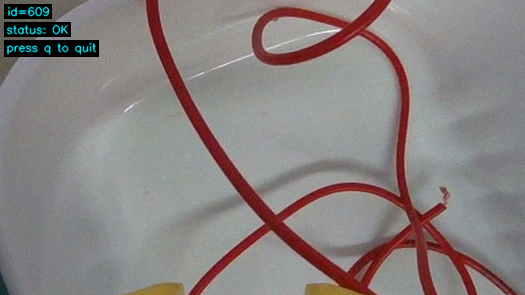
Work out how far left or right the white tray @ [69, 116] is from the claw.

Left 5.3 cm

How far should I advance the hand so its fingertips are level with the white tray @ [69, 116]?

Approx. 5.7 cm

